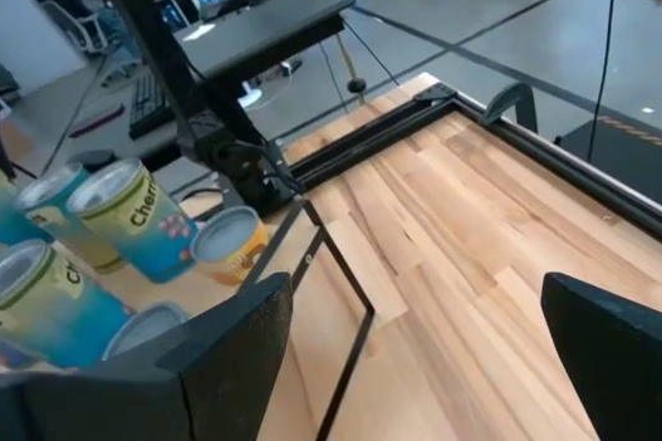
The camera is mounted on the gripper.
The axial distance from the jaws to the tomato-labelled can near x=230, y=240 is 22.1 cm.
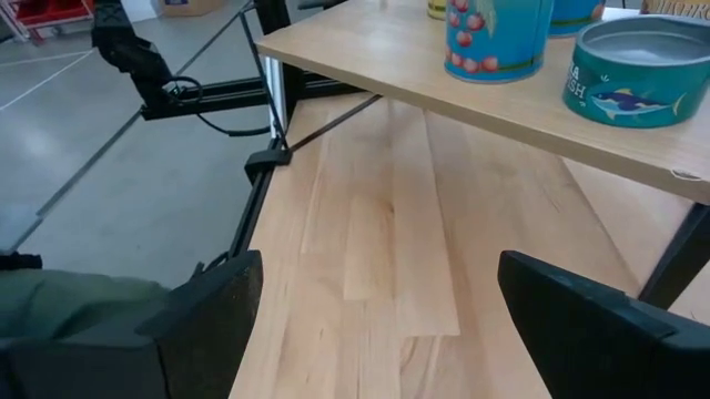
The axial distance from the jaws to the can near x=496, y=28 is 14.6 cm.
